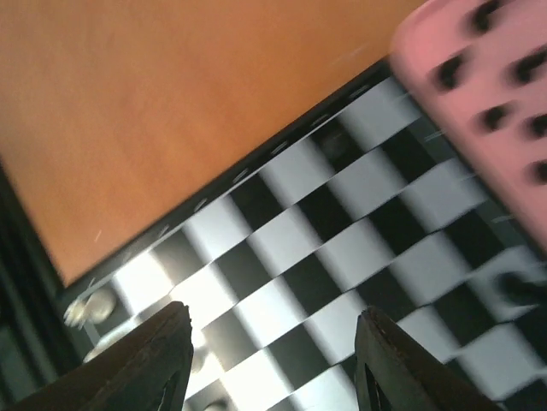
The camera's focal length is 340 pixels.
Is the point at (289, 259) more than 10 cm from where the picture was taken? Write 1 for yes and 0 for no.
1
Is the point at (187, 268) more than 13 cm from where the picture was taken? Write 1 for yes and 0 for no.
1
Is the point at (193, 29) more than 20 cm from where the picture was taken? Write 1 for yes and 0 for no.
1
